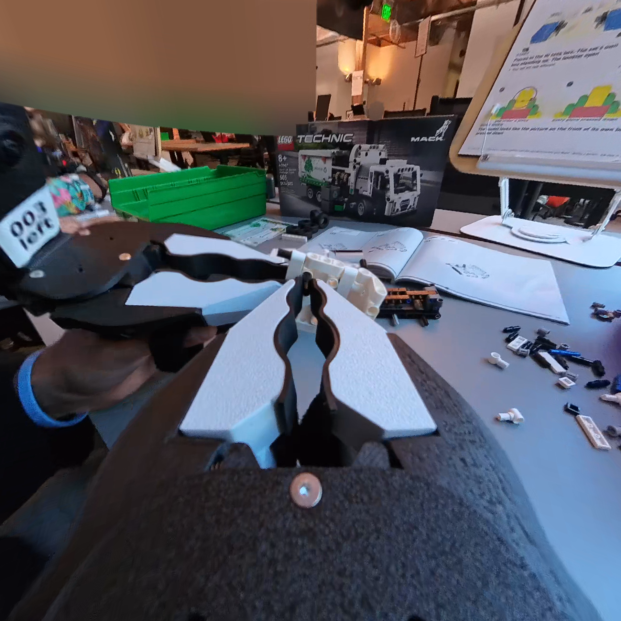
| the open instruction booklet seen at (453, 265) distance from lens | 0.384 m |
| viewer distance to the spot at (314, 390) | 0.226 m |
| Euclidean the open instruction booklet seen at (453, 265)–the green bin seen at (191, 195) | 0.488 m |
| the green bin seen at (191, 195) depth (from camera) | 0.510 m |
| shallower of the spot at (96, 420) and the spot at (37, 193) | the spot at (37, 193) |
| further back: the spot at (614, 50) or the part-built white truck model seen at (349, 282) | the spot at (614, 50) |
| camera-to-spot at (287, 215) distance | 0.655 m |
